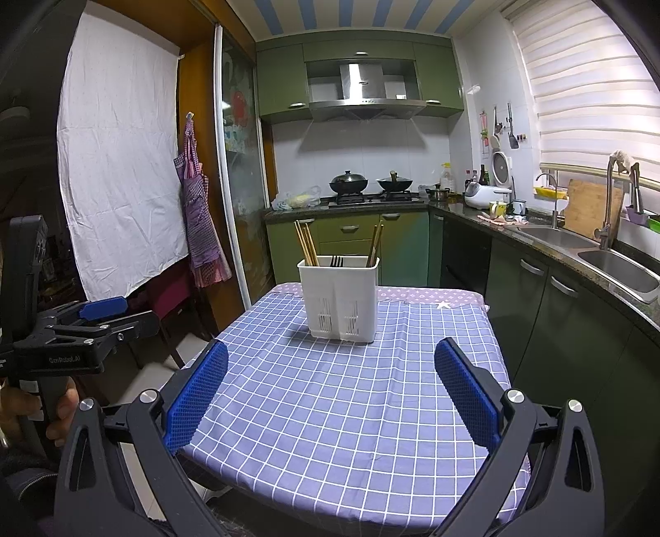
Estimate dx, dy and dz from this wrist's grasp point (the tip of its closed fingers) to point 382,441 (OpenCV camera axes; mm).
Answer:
(69, 183, 145)

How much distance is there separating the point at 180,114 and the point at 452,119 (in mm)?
2281

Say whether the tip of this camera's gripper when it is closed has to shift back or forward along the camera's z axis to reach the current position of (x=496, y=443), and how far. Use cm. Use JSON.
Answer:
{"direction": "back", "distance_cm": 7.5}

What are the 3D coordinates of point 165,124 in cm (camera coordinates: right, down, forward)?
(-92.9, -84.6, 104.6)

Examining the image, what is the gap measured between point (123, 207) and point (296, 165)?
169.8cm

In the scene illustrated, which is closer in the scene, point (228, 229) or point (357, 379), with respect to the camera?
point (357, 379)

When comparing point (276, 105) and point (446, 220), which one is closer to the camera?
point (446, 220)

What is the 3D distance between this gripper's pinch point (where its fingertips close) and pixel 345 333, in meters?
0.373

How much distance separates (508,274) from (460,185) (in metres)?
1.472

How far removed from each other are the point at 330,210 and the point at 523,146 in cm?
150.0

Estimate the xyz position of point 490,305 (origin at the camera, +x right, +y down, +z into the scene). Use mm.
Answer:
(783, 155, 1045)

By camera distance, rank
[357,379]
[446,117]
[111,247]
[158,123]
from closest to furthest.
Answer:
1. [357,379]
2. [111,247]
3. [158,123]
4. [446,117]

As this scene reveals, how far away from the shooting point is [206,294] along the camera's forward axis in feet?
5.176

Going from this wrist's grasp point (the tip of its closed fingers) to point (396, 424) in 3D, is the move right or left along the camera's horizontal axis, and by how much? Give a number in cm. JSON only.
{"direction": "right", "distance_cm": 9.3}

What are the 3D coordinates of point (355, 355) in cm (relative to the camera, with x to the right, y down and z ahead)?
(5.1, 15.2, 45.4)

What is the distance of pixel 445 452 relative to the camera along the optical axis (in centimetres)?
23.7

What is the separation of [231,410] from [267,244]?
178.2 centimetres

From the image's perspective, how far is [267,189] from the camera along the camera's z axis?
206.2cm

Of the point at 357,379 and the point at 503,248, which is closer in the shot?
the point at 357,379

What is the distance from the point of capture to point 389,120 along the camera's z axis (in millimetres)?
2052

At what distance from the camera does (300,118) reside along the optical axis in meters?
2.011

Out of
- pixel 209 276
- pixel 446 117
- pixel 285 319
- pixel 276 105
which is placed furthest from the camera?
pixel 446 117

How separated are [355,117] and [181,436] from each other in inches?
96.53

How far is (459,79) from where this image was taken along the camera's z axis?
1519 mm

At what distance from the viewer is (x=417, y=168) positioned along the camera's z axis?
220.2 cm

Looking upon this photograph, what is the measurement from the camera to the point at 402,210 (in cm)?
184.2

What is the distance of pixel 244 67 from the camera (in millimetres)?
1417
